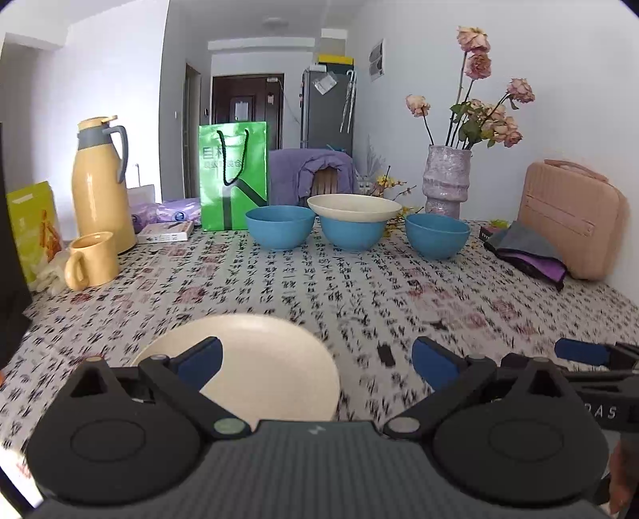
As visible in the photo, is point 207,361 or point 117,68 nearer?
point 207,361

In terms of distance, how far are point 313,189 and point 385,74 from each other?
143.1 cm

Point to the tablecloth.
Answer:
[360,288]

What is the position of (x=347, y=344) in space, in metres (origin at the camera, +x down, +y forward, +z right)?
(0.091, 0.339, 0.034)

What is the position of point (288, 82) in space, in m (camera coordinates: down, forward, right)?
(-2.998, 4.214, -0.494)

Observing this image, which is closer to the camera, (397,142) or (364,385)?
(364,385)

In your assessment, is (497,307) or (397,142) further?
(397,142)

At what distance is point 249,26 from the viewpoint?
9.930ft

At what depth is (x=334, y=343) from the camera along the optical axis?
0.34m

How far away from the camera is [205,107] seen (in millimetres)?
3972

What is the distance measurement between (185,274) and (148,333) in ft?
0.58

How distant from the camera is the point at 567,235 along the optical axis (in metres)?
0.52

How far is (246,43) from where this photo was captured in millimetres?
3568

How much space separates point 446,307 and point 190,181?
13.105 feet

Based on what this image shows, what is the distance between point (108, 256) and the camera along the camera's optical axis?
0.44m

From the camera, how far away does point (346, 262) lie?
1.840 ft

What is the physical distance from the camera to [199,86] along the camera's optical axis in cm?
353.9

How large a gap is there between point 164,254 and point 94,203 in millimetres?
201
